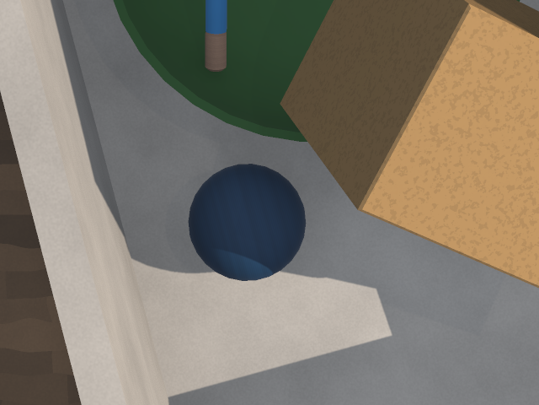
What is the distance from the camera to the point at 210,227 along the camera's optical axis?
578 millimetres

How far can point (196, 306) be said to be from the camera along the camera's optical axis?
610mm

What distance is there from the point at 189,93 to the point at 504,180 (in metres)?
0.14

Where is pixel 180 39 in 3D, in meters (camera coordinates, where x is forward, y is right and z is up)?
(0.603, -0.031, 0.056)

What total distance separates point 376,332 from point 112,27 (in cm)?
14.3

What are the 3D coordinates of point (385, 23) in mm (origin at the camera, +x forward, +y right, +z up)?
(511, 34, 52)

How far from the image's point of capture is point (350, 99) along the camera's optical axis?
512mm

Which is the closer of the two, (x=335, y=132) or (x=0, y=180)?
(x=335, y=132)

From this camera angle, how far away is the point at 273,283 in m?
0.61

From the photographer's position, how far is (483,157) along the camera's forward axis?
479 mm

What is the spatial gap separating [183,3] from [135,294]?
105 mm

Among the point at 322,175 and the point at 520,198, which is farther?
the point at 322,175

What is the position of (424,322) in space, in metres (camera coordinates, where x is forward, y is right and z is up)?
(0.609, 0.054, -0.042)

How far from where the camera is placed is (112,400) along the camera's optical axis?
1.446ft

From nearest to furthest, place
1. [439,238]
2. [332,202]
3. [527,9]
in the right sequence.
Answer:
1. [439,238]
2. [527,9]
3. [332,202]

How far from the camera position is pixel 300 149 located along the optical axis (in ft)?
2.02

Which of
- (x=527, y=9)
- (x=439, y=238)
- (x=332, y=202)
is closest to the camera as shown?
(x=439, y=238)

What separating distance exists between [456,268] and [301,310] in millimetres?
56

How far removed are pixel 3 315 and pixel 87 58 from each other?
9.5 cm

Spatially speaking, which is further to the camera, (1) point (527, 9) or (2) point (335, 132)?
(1) point (527, 9)

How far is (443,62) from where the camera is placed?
1.531 feet

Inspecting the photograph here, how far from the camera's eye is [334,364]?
608 mm

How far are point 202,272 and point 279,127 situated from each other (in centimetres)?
6.4
